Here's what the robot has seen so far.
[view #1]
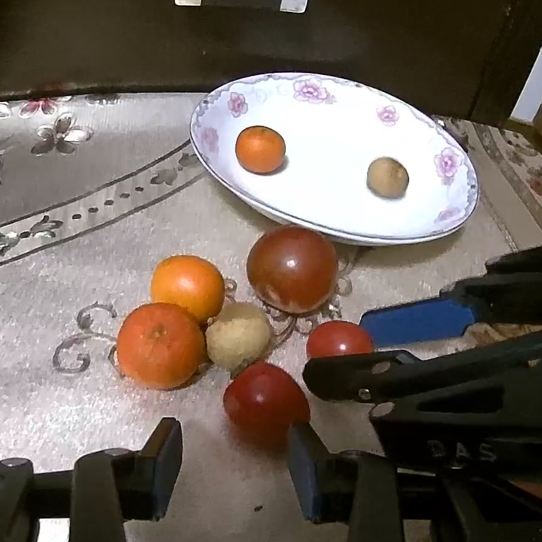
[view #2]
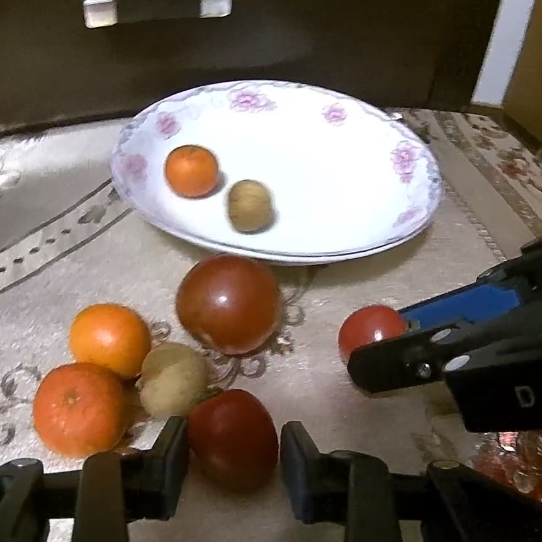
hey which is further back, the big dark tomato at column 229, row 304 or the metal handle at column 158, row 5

the metal handle

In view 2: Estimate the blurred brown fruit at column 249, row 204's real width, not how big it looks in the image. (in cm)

2.2 cm

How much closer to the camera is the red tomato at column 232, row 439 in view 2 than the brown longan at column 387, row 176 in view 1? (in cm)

12.7 cm

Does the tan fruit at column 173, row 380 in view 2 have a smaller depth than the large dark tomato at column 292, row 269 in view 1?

yes

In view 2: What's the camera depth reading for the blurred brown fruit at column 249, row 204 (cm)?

21.8 cm

